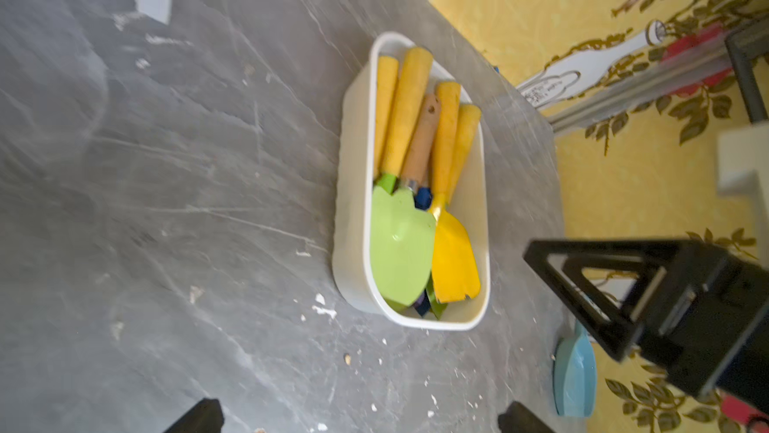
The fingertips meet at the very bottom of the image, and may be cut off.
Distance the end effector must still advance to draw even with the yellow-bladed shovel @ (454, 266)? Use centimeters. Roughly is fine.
Roughly 19cm.
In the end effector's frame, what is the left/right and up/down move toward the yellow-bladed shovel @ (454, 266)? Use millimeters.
To line the gripper up with the yellow-bladed shovel @ (454, 266) in its own frame, it should move 102mm to the right and 54mm down.
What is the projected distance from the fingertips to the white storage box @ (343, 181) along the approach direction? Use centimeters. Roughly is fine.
That'd be 20cm.
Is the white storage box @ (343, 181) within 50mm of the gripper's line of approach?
yes
